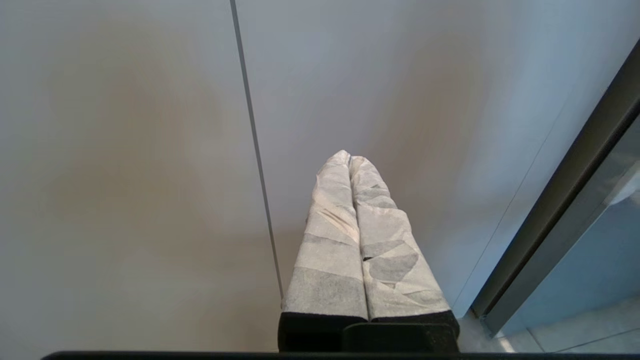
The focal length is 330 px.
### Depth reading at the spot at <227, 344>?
Estimated at 752 millimeters.

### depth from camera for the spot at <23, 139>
About 332 millimeters.

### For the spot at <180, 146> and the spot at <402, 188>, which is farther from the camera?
Farther: the spot at <402, 188>

